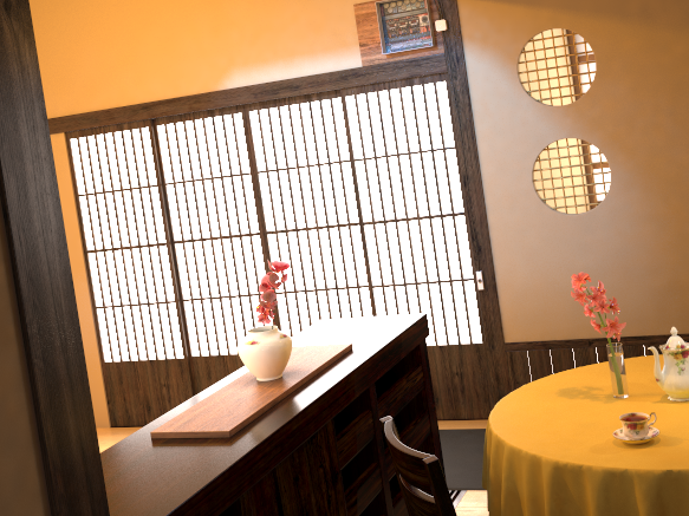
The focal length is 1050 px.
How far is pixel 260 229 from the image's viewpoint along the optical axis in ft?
21.3

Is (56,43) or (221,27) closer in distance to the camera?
(221,27)

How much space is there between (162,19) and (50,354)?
4.50m

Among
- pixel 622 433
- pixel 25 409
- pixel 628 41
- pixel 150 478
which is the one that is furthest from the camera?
pixel 628 41

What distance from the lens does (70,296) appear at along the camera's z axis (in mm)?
2383

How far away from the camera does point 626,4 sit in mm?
5436

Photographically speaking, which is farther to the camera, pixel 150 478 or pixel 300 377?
pixel 300 377

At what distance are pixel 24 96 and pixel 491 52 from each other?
3.86 metres

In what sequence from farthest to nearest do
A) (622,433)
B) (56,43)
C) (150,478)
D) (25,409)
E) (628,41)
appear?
(56,43)
(628,41)
(622,433)
(150,478)
(25,409)

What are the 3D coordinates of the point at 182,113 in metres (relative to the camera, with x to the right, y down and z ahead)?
(-1.02, -0.91, 6.55)

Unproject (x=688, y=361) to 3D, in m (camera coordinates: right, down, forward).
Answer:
(1.18, 0.35, 3.69)

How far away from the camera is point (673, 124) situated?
5466 mm

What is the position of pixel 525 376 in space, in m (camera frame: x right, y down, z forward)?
(1.01, 0.66, 5.99)

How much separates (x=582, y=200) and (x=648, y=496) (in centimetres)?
657

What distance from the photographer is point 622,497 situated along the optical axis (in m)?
3.18

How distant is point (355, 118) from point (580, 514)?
5.22 metres

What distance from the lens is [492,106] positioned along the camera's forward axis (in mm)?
5788

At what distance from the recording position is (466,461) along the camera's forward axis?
5.48m

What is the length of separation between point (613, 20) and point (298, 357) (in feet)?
9.11

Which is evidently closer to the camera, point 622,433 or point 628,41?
point 622,433

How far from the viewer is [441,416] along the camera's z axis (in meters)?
6.24

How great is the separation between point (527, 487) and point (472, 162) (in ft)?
9.06

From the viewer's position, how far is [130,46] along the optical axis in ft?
21.5
